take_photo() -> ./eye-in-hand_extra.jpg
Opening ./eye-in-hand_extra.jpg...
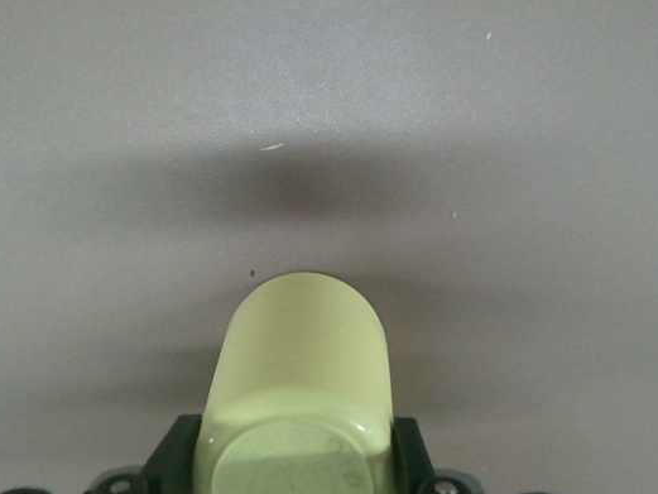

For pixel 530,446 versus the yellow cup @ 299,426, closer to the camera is the yellow cup @ 299,426.
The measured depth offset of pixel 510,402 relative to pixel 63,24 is 3.0 centimeters.
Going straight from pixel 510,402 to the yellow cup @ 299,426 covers 13.0 centimeters.
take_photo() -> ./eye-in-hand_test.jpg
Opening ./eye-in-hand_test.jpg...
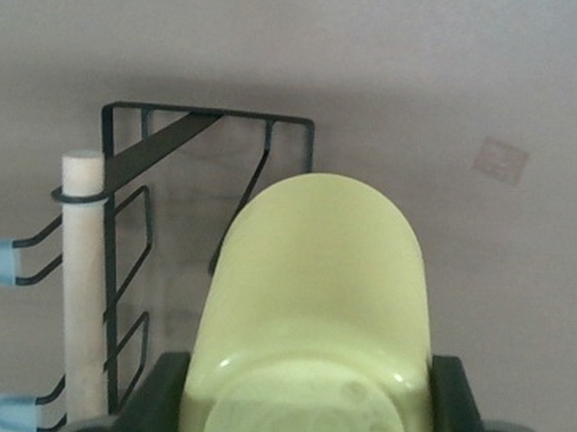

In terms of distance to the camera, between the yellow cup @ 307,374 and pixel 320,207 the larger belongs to pixel 320,207.
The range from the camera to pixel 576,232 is 37.5 centimeters.
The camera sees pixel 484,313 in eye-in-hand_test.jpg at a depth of 40.3 centimeters.
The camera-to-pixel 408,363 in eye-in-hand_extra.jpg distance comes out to 21.3 centimeters.
